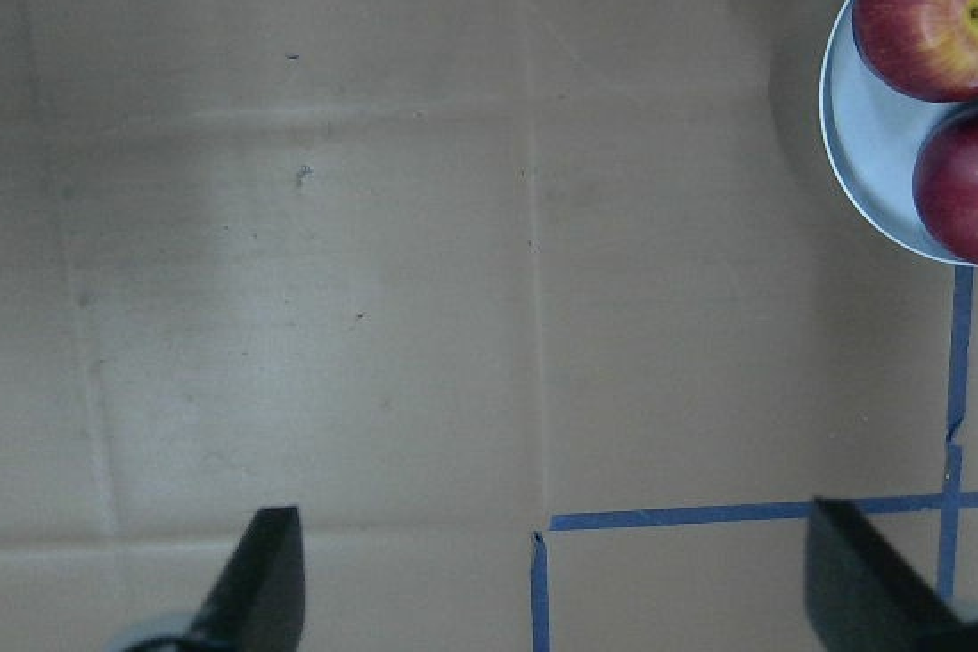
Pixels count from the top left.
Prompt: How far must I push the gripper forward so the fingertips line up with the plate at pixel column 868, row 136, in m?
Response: Around 0.278 metres.

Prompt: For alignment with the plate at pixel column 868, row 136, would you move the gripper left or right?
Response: Right.

